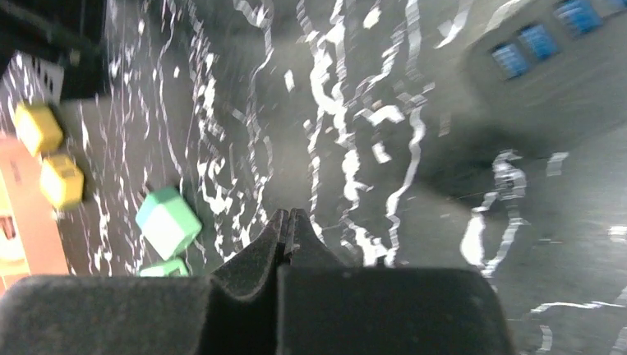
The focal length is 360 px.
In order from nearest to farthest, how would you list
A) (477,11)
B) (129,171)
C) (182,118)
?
(477,11), (182,118), (129,171)

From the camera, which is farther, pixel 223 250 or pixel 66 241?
pixel 66 241

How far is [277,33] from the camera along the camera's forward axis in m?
0.206

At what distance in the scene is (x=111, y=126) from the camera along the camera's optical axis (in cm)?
32.8

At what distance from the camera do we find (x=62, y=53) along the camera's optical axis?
0.243 metres

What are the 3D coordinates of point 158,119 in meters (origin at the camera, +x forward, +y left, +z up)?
(0.287, 0.127, 0.047)

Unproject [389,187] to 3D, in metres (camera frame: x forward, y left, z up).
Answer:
(0.194, -0.041, -0.006)

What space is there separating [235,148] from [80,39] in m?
0.129

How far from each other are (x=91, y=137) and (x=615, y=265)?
0.413 meters

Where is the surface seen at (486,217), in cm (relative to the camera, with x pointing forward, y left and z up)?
(17.2, -8.3, -1.9)

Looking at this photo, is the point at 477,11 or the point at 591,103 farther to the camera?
the point at 477,11

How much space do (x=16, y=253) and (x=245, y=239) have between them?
387 millimetres

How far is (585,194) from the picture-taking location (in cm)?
14.8

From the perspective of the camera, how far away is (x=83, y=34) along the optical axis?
0.248m

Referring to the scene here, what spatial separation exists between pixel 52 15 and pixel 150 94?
0.260 feet

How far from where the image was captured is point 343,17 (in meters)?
0.182

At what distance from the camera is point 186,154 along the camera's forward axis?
280 millimetres

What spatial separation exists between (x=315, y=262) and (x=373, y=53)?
0.128m

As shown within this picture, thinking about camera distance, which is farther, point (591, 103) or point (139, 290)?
point (591, 103)

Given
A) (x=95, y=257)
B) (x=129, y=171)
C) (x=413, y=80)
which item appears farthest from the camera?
(x=95, y=257)

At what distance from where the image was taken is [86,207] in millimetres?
402

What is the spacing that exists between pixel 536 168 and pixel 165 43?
0.249m

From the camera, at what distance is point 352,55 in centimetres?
18.5
